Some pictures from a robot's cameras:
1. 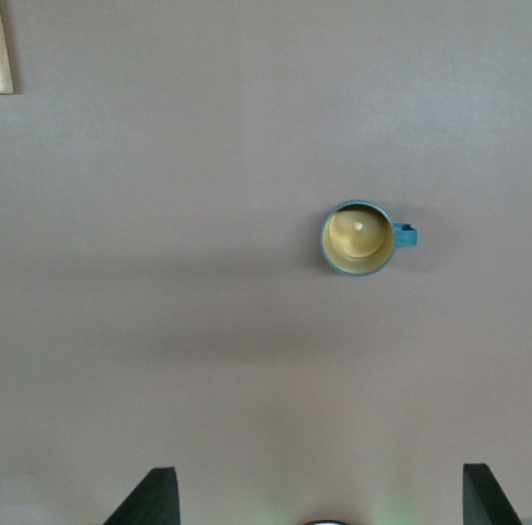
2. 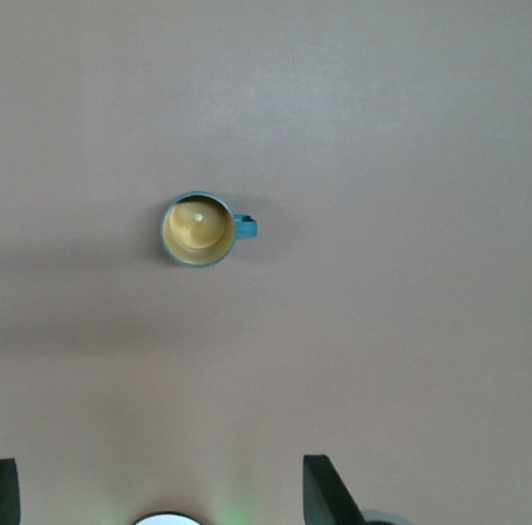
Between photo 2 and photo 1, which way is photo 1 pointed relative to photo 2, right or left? Left.
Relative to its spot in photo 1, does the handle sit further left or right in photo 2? Left.
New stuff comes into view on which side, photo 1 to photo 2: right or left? Right.
